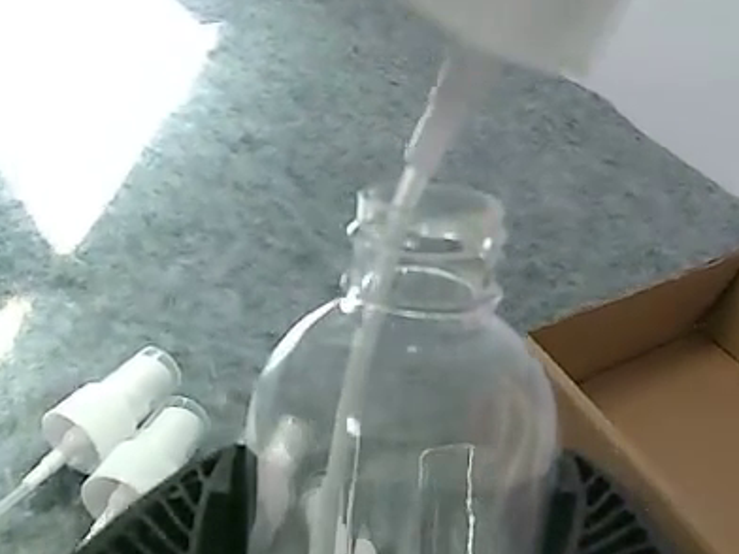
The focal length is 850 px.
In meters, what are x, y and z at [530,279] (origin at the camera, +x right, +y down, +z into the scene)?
(0.069, 0.001, 0.363)

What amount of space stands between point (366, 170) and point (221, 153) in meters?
0.066

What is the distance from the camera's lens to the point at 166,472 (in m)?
0.236

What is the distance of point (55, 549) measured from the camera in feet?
0.743

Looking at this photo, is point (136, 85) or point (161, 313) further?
point (136, 85)

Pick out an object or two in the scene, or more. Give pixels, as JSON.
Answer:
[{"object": "clear bottle", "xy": [396, 411]}]

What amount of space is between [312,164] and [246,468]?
0.267 metres

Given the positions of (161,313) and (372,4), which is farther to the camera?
(372,4)

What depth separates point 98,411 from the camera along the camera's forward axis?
24.1cm

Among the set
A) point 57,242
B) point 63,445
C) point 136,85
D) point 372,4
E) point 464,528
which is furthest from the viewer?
point 372,4

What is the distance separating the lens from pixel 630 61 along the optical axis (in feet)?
1.747

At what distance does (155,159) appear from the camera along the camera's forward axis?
35.1 cm

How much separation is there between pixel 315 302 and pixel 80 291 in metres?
0.083

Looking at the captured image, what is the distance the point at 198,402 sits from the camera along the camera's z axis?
0.270 metres

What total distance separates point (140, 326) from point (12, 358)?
0.041 m

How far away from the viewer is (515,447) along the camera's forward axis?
0.376ft

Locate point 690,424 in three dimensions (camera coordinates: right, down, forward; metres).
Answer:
(0.120, 0.055, 0.317)

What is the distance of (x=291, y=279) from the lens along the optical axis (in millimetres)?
320
